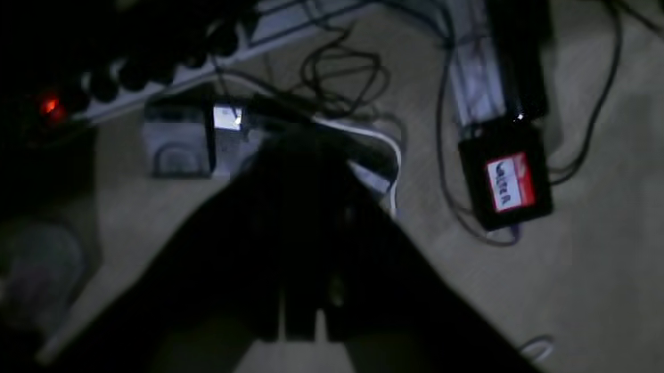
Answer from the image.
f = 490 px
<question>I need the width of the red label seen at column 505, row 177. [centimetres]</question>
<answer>About 5.4 centimetres, judging by the image.</answer>
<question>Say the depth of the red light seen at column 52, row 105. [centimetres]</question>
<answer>Its depth is about 61.0 centimetres.</answer>
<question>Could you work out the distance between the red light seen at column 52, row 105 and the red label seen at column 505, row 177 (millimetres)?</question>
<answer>~588 millimetres</answer>
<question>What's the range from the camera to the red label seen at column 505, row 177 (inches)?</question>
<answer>Approximately 24.8 inches.</answer>
